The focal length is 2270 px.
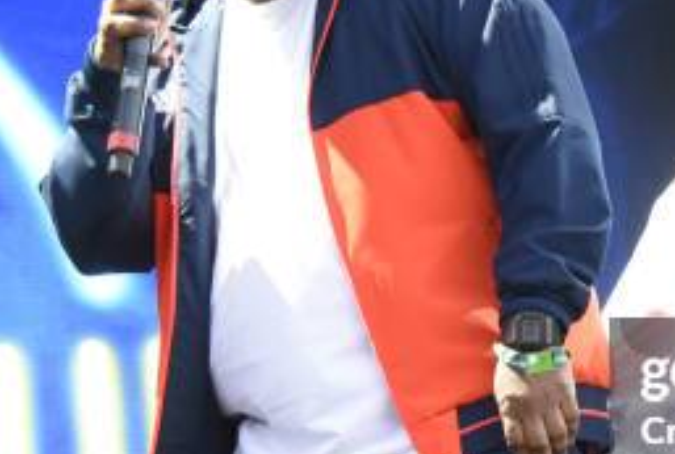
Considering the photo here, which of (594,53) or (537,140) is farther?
(594,53)

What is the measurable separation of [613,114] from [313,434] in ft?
13.2

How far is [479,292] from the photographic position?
8.15ft

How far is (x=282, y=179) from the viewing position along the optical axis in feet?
8.35

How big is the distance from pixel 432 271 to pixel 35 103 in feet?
11.6

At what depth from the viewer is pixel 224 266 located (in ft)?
8.34

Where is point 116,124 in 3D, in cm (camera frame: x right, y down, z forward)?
(-25, -11, 254)

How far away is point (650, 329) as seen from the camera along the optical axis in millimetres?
2689

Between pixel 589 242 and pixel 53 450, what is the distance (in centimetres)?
340

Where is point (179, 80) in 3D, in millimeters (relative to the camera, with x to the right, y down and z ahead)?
(-187, -175, 2715)

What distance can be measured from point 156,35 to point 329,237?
328 millimetres

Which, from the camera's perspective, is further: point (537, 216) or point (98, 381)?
point (98, 381)

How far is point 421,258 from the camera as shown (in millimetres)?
2458

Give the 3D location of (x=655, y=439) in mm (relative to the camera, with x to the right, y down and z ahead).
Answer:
(368, 247, 2615)

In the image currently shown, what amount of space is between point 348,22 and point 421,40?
0.29ft

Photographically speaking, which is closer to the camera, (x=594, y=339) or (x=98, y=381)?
(x=594, y=339)

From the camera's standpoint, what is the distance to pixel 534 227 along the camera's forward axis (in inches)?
95.3

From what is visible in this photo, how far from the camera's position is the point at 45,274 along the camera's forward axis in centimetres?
578

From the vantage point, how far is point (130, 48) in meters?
2.59

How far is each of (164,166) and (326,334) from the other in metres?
0.36

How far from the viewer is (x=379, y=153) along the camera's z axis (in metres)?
2.50
